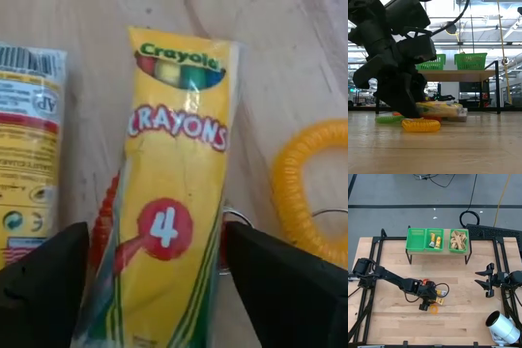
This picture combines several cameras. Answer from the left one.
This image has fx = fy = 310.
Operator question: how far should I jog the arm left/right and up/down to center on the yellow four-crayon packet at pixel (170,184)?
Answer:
0 mm right / 27 mm up
